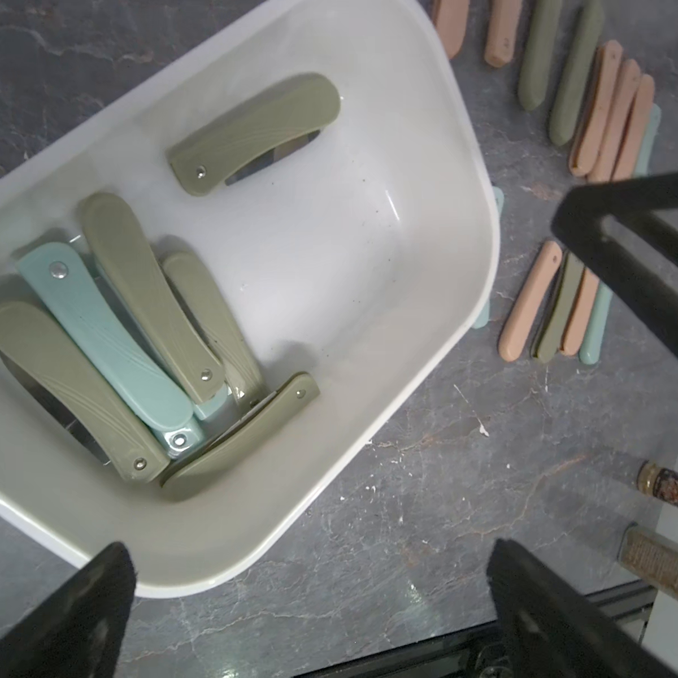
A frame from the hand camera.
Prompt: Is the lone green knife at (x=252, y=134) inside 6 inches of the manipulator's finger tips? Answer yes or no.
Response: no

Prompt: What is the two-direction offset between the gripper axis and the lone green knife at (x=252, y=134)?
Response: 1.1 inches left, 3.5 inches up

